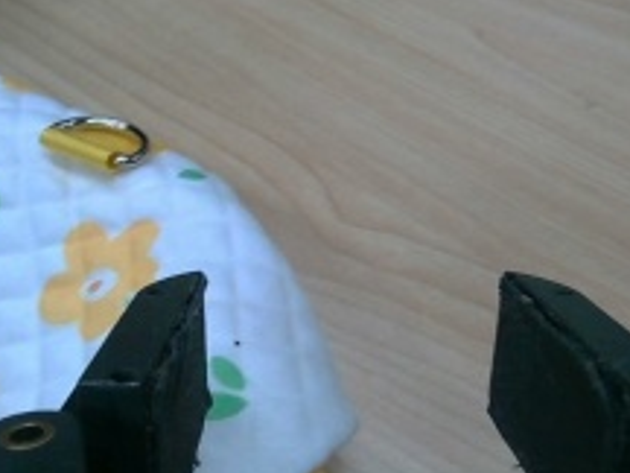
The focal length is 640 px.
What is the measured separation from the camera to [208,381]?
11.4cm

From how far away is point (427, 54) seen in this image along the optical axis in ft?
0.84

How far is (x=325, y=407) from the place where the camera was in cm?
11.7

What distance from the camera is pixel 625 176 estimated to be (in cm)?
21.2

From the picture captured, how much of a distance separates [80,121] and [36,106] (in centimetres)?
1.6

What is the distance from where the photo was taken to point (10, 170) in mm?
147

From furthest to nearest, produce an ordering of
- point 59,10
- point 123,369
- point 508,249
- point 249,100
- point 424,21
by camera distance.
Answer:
point 59,10 > point 424,21 > point 249,100 > point 508,249 > point 123,369

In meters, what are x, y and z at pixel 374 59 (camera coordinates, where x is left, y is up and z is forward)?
(-0.024, 0.070, 0.258)

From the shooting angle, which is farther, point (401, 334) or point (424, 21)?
point (424, 21)

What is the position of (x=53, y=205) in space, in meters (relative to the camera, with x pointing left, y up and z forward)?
(0.060, 0.007, 0.144)

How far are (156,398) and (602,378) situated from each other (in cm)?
5.0

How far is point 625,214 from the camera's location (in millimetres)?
202

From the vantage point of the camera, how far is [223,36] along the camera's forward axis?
10.78 inches

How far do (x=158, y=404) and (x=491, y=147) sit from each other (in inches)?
7.06

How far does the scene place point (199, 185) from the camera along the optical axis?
14.8cm

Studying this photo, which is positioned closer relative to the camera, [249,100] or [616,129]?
[616,129]

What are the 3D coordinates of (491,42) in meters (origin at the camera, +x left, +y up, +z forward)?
(-0.070, 0.077, 0.260)

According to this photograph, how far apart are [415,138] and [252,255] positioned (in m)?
0.11

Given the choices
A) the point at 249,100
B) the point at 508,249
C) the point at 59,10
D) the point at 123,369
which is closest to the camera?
the point at 123,369

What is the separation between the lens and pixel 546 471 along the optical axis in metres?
0.08

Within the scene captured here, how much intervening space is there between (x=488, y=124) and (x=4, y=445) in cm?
20.2

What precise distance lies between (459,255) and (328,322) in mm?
46

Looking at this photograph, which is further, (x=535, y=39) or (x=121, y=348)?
(x=535, y=39)
